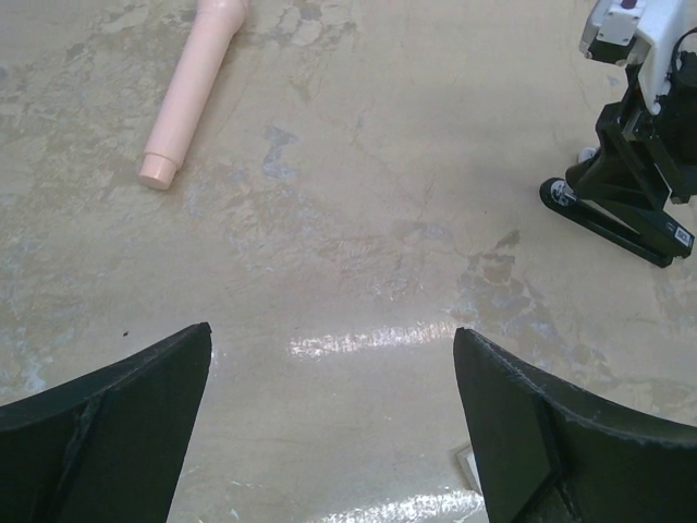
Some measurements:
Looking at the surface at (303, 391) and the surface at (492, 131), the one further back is the surface at (492, 131).
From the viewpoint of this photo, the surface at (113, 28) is 41.0cm away.
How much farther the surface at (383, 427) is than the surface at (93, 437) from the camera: 25.7cm.
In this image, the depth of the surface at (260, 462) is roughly 31.2cm.
